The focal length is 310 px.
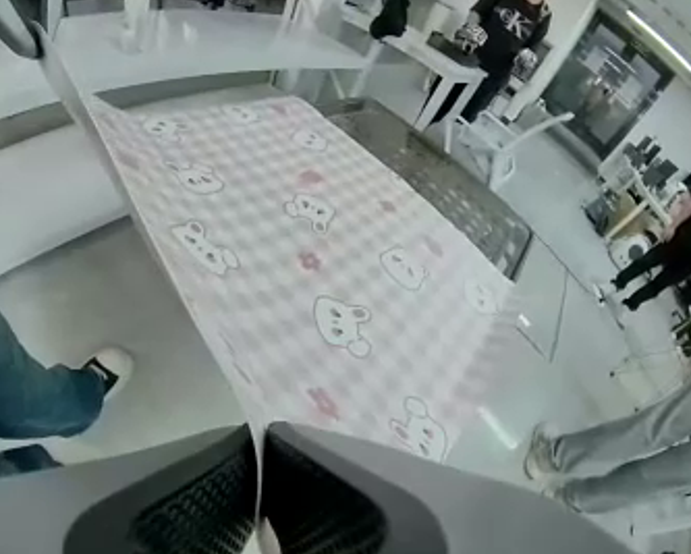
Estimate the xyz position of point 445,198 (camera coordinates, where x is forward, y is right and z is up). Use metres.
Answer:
(0.714, 0.231, 0.178)

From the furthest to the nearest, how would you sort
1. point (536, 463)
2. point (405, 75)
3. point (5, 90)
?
point (405, 75), point (536, 463), point (5, 90)

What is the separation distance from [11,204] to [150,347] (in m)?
0.682

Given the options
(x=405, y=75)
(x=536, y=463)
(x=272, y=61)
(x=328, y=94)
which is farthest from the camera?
(x=405, y=75)

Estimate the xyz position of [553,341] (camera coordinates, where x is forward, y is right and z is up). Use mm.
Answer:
(1710, 1208, -364)

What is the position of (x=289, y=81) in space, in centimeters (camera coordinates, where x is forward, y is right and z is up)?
(155.8, -27.4, 109.1)

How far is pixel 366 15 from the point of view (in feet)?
4.397

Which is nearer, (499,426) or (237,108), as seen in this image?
(237,108)

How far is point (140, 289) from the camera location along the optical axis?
2.996 ft

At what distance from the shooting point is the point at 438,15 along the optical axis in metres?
3.239

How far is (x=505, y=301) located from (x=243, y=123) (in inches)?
22.57

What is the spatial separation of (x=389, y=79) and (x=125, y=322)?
3307mm

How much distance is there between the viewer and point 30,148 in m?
0.756

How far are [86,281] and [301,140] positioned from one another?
0.877m

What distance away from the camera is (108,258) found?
35.74 inches

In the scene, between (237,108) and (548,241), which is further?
(548,241)

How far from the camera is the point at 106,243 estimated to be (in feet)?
3.046

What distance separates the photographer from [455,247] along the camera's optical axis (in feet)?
1.852

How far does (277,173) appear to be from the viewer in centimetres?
46.8

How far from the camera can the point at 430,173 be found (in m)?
0.751

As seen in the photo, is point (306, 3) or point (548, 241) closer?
point (306, 3)

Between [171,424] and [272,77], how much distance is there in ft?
5.879

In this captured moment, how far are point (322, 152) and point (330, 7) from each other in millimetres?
1363
